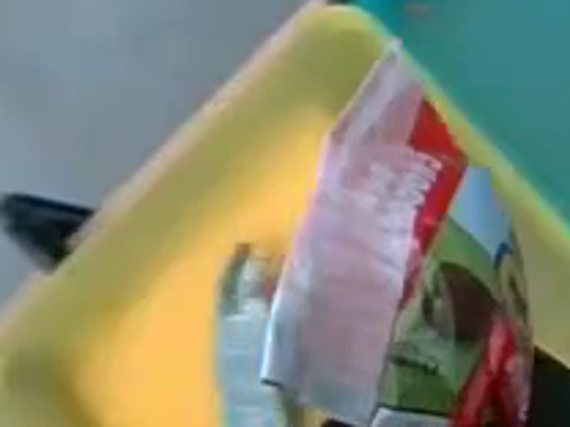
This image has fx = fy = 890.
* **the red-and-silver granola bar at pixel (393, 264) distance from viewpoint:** 8.5 centimeters
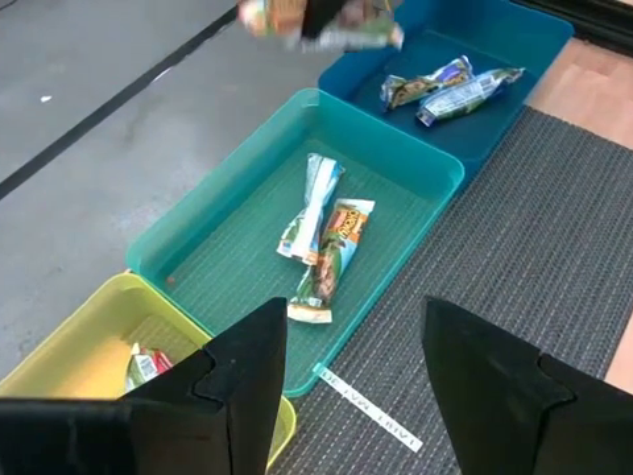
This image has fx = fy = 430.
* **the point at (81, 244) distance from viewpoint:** 136.7 centimeters
